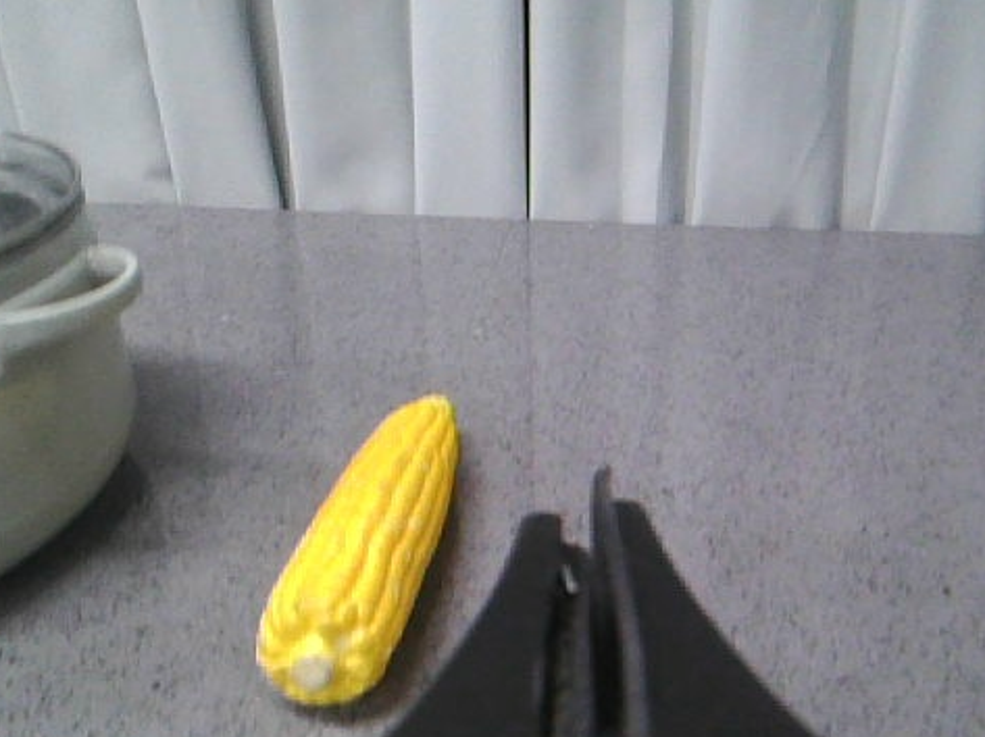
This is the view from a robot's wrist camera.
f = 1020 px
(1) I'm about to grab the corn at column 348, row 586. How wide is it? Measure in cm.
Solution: roughly 5 centimeters
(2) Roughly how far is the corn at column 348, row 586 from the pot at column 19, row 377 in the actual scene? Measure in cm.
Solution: Roughly 15 centimeters in a straight line.
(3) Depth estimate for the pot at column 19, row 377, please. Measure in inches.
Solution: The camera is 15 inches from the pot at column 19, row 377.
